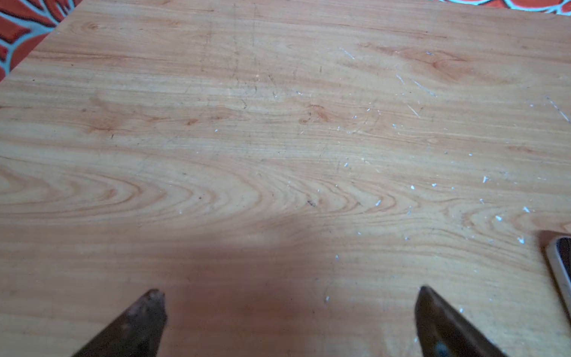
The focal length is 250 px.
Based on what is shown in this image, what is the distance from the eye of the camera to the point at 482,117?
244 millimetres

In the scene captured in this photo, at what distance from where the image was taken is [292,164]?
0.203 metres

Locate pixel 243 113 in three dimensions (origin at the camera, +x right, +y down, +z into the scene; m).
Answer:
(-0.038, -0.056, 0.226)

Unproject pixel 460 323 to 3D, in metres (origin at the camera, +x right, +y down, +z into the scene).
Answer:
(0.053, 0.041, 0.080)

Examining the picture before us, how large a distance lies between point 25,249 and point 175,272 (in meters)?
0.093

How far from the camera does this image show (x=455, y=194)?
0.200 metres

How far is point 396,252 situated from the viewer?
17.4 cm

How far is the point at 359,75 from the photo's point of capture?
10.37 inches

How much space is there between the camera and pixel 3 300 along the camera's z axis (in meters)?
0.146

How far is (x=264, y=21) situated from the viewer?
303mm

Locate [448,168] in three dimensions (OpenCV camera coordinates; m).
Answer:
(0.136, -0.008, 0.211)

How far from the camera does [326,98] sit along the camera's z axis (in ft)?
0.795

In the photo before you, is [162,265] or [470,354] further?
[162,265]

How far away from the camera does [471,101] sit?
255 millimetres

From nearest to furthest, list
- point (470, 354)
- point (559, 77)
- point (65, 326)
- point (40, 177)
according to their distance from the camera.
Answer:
point (470, 354)
point (65, 326)
point (40, 177)
point (559, 77)

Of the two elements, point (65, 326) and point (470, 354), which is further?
point (65, 326)

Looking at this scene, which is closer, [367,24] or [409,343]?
[409,343]

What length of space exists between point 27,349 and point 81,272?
0.120 ft

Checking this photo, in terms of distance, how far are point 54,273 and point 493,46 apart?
478 mm

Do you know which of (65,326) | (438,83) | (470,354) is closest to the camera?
(470,354)

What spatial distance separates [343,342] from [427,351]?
0.060m

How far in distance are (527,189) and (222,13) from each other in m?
0.358

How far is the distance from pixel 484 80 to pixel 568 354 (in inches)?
9.36
